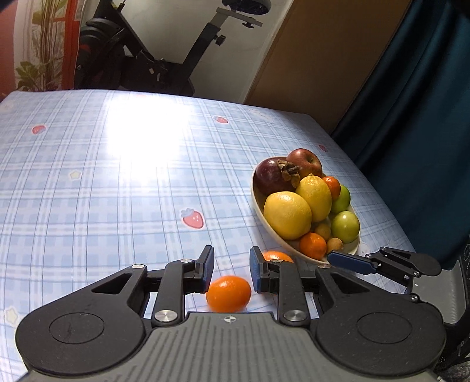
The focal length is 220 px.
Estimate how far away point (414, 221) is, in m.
0.406
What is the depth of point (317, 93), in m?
0.572
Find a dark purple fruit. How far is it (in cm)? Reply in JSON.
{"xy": [275, 175], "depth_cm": 26.9}
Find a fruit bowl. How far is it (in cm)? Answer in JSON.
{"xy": [291, 246], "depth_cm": 25.0}
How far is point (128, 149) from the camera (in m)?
0.276
